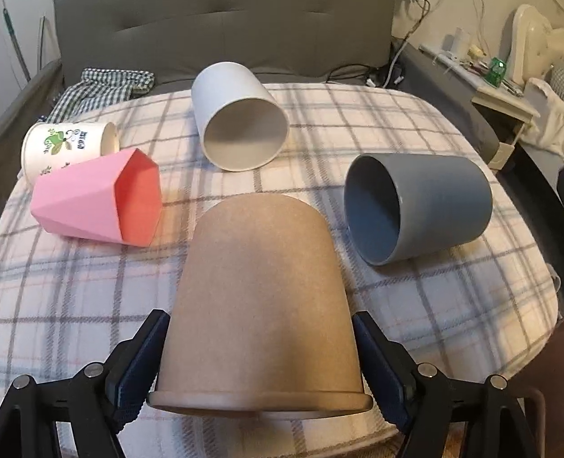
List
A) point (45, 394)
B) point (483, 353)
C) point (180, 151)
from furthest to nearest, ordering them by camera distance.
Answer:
point (180, 151), point (483, 353), point (45, 394)

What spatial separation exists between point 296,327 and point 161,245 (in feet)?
0.450

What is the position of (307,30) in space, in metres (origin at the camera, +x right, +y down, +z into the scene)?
(0.093, -0.631, 0.710)

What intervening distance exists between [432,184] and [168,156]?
21.9cm

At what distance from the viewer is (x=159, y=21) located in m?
0.611

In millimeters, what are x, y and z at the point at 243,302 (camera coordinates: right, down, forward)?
(-12, 22, 81)

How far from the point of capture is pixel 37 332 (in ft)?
0.417

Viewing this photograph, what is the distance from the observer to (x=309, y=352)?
0.073m

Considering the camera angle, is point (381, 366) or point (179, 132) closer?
point (381, 366)

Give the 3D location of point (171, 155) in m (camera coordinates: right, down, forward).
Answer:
(-0.103, -0.071, 0.239)

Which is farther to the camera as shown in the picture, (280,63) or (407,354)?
(280,63)

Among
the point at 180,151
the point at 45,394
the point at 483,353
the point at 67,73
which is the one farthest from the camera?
the point at 67,73

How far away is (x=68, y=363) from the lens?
0.121 meters

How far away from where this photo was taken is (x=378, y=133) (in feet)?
0.943

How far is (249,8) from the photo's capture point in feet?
2.097

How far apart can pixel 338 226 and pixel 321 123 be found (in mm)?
141

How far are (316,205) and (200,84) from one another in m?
0.149

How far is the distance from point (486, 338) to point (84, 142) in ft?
1.143

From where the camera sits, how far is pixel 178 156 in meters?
0.238

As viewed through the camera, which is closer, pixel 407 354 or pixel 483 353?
pixel 407 354

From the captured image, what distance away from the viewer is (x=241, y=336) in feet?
0.239

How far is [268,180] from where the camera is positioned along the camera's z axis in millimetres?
226

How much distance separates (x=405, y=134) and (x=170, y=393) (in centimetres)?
33.5
